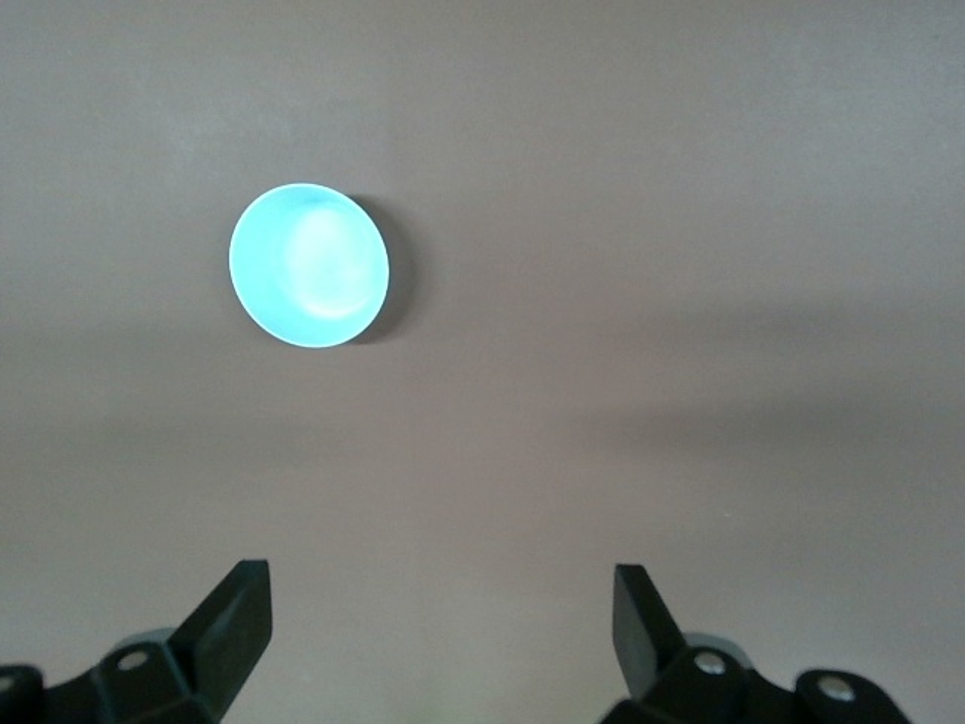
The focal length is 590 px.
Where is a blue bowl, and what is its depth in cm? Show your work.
Location: (306, 257)
Endpoints: (309, 184), (309, 346)
Apparent size = 346 - 184 = 162 px
Actual size ≈ 11.9 cm
Depth = focal length × actual size / apparent size = 590 × 11.9 / 162 = 43.3 cm
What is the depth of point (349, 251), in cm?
45.8
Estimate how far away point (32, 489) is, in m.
0.538
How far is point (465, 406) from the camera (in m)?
0.489
